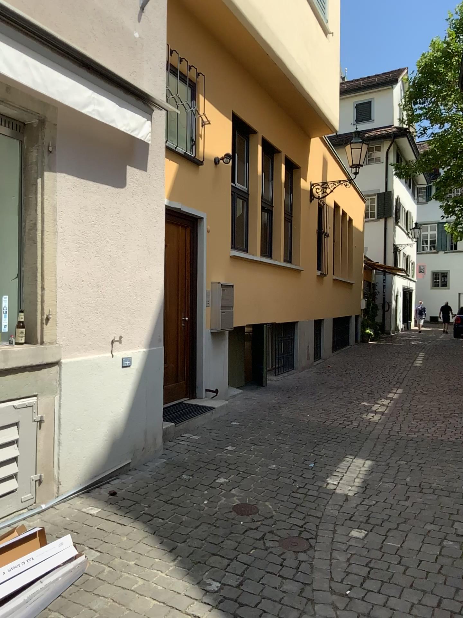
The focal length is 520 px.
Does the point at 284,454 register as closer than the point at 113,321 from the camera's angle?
No

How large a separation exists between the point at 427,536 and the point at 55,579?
2.25 m

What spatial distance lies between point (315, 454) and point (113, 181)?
10.2ft

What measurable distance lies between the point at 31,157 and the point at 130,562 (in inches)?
105

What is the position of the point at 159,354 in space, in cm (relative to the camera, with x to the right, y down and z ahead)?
(-66, 43, 463)

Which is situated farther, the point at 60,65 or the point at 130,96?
the point at 130,96

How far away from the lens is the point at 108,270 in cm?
405

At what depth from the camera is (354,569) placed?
9.52 ft

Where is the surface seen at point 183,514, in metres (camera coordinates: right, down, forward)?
(-0.33, 1.40, 3.49)

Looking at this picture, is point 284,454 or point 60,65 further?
point 284,454

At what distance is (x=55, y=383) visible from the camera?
3566mm

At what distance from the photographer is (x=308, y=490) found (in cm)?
406

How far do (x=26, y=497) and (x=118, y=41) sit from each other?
346cm

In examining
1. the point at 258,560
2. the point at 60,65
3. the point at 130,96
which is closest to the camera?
the point at 258,560

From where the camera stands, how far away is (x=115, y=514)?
11.2 ft

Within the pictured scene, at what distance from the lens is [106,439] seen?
4.06 m

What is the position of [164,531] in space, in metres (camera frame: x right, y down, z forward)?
(-0.43, 1.40, 3.23)

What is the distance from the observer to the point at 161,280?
15.5 ft

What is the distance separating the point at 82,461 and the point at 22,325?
1.09 m

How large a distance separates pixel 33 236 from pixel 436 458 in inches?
157

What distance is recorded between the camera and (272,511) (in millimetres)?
3621

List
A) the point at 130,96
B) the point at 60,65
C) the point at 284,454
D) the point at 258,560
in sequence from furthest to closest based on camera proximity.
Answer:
1. the point at 284,454
2. the point at 130,96
3. the point at 60,65
4. the point at 258,560

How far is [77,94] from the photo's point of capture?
343cm
